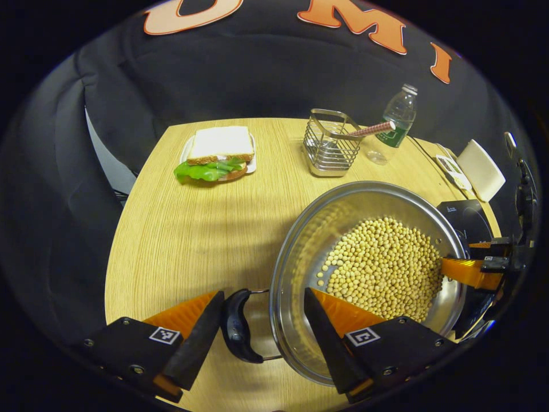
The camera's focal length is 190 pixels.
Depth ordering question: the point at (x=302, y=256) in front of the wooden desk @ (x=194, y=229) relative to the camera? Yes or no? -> Yes.
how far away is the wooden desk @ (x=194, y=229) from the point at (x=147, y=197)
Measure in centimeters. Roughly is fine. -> 12 cm.
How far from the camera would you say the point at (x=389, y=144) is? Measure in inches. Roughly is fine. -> 12 in.
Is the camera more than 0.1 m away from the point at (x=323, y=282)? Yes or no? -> Yes.
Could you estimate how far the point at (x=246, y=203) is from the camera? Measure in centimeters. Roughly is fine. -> 26 cm.
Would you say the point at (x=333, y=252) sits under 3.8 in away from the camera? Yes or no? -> No.
